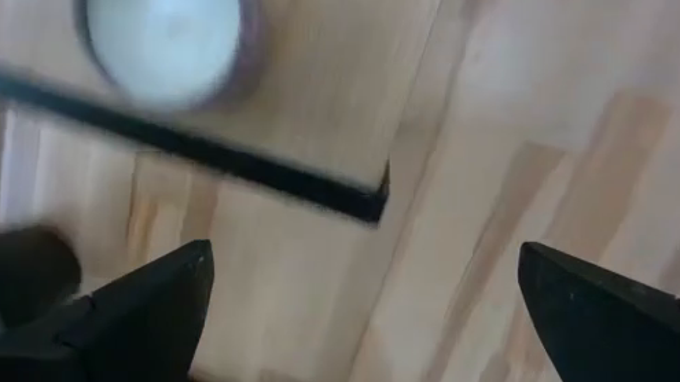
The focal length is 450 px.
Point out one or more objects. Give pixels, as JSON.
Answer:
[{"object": "white candle", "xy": [168, 14]}]

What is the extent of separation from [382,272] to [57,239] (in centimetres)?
26.9

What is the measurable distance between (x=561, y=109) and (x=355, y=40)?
0.201 m

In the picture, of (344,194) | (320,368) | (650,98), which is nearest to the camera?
(344,194)

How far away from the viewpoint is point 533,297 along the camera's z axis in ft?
0.336

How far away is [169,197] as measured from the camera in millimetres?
349

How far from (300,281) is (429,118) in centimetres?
16.0

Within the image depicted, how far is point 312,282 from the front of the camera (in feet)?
1.164

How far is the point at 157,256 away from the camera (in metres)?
0.362

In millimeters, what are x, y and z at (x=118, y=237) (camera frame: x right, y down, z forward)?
(-182, 38, 361)

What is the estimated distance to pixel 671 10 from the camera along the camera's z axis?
28.6 centimetres

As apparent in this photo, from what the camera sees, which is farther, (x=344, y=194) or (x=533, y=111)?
(x=533, y=111)

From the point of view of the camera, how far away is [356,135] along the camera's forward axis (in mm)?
177

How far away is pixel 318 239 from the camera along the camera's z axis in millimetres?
346

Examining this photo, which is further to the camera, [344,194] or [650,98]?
[650,98]

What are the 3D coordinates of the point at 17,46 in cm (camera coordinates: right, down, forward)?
(-13.6, -6.1, 18.1)

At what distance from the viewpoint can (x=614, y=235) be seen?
32.4cm

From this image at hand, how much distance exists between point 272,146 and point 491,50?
7.61 inches
